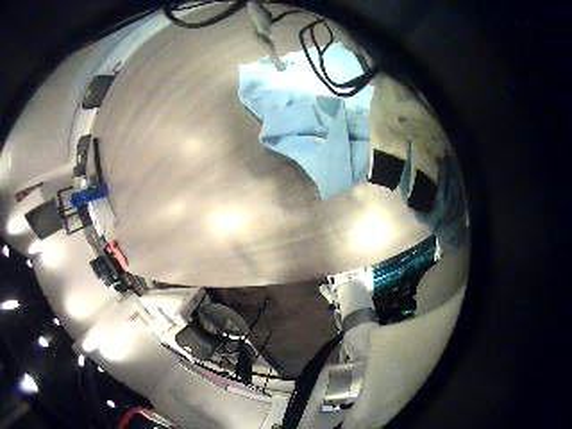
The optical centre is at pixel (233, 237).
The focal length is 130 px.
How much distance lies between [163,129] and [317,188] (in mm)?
386

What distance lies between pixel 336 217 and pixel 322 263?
100 mm

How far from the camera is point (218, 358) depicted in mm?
1473

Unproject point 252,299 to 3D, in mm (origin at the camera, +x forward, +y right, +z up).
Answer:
(1532, 245, -751)

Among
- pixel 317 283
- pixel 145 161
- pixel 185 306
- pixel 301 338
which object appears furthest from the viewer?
pixel 301 338

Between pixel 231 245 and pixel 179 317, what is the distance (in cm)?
134.3

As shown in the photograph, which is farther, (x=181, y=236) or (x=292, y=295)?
(x=292, y=295)

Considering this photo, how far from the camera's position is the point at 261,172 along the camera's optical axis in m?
0.22

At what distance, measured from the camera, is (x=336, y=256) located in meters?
0.22

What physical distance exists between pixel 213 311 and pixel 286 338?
1371 mm

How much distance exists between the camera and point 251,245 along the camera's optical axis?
29.7 cm

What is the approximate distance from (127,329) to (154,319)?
1.82m

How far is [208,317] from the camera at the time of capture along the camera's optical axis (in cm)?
125.1

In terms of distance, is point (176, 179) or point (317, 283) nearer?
point (176, 179)

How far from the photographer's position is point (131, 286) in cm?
349.4

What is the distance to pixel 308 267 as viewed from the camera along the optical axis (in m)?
0.26

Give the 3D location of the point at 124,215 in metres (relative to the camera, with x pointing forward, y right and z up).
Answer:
(0.519, -0.513, 0.107)

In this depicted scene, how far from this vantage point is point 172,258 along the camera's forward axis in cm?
45.9

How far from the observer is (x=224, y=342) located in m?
1.23

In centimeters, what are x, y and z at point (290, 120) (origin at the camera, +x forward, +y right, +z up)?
(13.4, 7.8, 15.9)

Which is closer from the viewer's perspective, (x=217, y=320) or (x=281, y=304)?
(x=217, y=320)

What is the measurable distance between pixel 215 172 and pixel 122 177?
0.46 meters

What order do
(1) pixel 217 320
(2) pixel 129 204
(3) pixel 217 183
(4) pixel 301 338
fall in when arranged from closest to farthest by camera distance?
(3) pixel 217 183
(2) pixel 129 204
(1) pixel 217 320
(4) pixel 301 338
